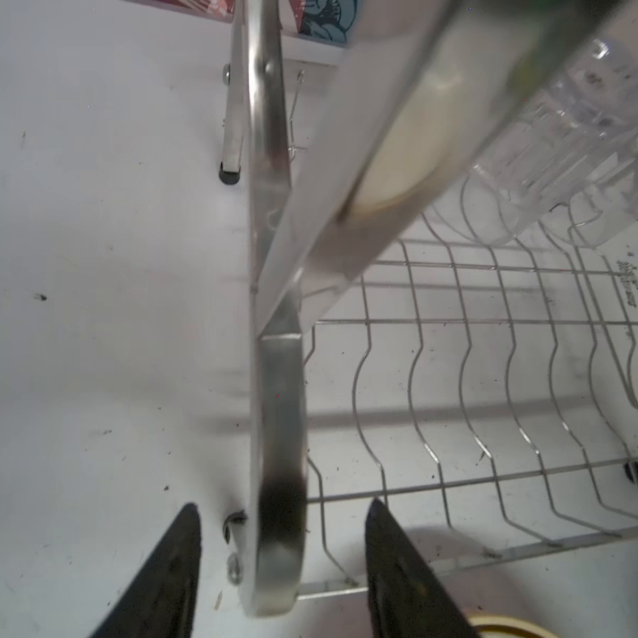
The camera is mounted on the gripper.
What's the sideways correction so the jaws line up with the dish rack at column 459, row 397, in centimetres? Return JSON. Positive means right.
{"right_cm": 13.0}
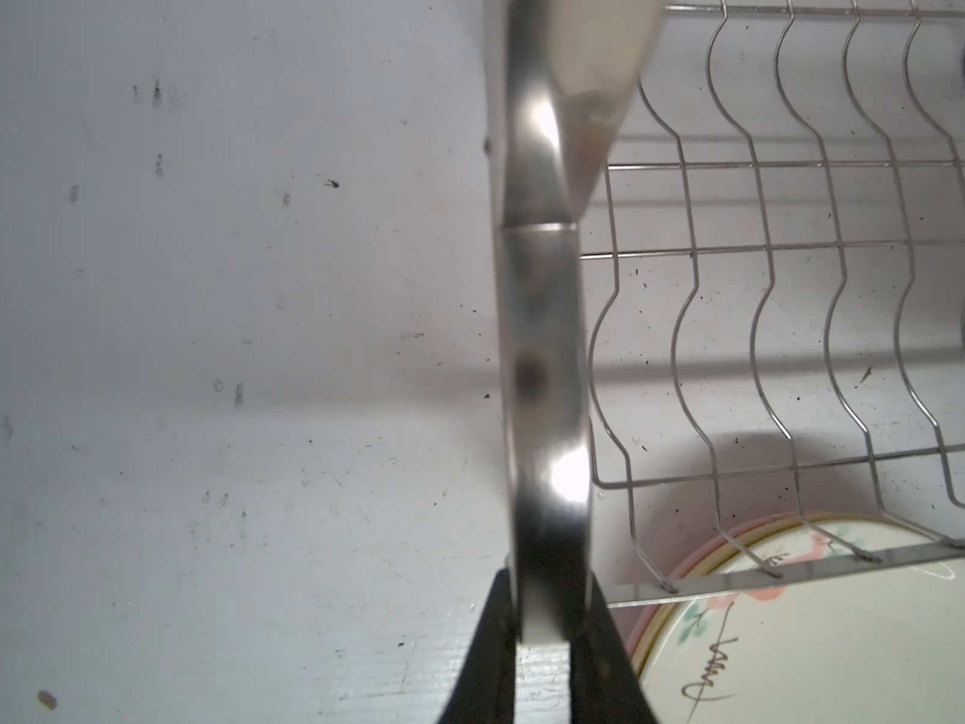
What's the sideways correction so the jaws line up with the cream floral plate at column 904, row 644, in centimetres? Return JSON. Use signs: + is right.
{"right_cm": 16.3}
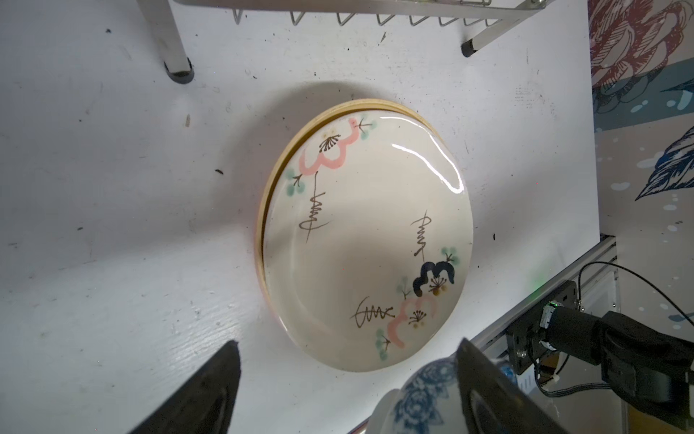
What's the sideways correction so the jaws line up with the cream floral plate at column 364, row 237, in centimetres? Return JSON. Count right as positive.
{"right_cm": 1.9}
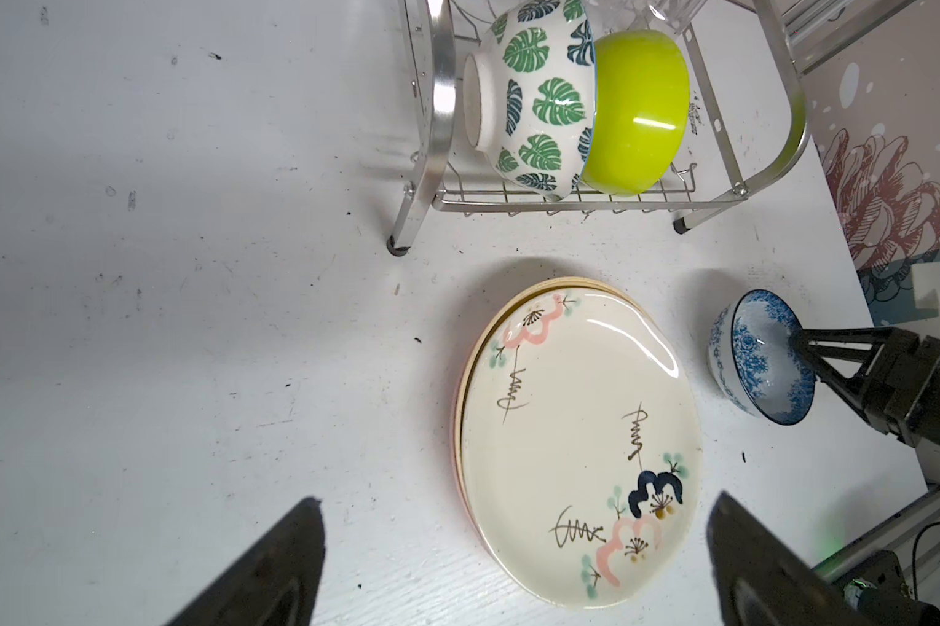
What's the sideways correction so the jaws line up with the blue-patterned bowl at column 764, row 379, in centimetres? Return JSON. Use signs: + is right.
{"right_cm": 26.2}
